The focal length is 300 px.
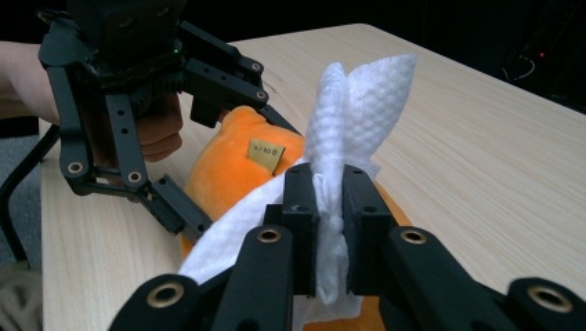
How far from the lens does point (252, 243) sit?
6.5cm

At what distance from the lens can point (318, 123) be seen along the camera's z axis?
11.3 cm

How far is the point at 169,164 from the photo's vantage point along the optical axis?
28.2 cm

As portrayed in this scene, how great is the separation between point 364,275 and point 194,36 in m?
0.178

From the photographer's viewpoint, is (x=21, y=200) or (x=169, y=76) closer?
(x=169, y=76)

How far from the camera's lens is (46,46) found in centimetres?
15.2

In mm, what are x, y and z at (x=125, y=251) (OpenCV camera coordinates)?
(-119, 61, 212)

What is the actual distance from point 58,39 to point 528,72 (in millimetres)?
1821

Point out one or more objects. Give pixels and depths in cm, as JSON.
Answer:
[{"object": "folded white wet wipe", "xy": [353, 109], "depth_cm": 12.0}]

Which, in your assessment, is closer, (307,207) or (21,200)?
(307,207)

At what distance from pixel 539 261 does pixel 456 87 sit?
0.295 metres

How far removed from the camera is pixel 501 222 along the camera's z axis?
24.9 centimetres

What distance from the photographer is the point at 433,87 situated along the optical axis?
1.438 ft

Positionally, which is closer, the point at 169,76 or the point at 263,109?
the point at 169,76

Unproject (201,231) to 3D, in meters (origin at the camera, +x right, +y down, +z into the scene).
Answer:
(-0.040, 0.029, 0.133)

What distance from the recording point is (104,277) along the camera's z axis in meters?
0.196

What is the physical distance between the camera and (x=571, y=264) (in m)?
0.223

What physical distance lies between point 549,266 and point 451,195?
8.4cm
